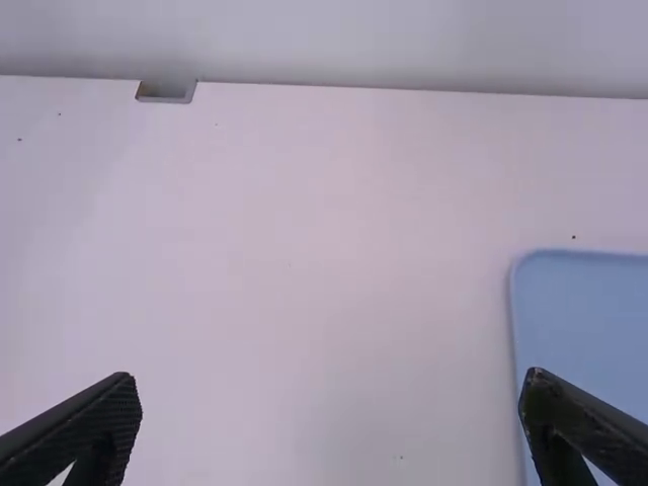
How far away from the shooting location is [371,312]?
0.327m

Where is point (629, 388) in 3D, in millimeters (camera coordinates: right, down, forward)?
(227, 105, 294)

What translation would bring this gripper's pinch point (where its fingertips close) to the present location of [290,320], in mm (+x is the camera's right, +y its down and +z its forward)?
(-30, 25, 233)

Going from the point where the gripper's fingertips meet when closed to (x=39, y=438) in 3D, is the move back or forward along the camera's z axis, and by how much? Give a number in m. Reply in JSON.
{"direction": "back", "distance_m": 0.031}

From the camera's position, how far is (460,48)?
39.6cm

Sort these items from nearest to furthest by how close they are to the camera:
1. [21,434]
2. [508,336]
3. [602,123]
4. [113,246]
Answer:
[21,434]
[508,336]
[113,246]
[602,123]

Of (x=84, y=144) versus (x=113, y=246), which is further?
(x=84, y=144)

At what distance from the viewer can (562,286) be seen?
327 millimetres

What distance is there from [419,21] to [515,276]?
25.3 cm

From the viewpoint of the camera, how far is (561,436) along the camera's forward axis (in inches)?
3.11

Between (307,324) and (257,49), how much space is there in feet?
0.967

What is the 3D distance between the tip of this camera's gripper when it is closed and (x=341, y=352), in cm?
22.6

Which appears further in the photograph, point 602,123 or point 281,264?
point 602,123

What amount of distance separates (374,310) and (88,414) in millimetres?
267

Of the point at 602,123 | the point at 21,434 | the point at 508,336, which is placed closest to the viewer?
the point at 21,434

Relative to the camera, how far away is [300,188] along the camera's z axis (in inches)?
14.86

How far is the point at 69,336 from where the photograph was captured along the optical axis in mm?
330

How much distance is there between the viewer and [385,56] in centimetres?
41.2

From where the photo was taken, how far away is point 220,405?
303mm

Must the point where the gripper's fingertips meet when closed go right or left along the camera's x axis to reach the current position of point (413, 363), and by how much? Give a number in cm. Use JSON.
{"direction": "right", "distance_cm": 6.8}

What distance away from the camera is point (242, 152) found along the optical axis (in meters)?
0.397

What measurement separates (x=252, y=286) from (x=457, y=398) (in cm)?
18.6

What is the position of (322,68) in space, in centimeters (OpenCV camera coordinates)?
(-0.3, -19.7, 43.4)

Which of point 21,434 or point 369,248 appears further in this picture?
point 369,248

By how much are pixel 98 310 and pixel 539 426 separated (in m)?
0.349

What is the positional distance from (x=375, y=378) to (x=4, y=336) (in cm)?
31.1

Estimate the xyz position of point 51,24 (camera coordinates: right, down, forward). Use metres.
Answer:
(-0.290, -0.236, 0.416)
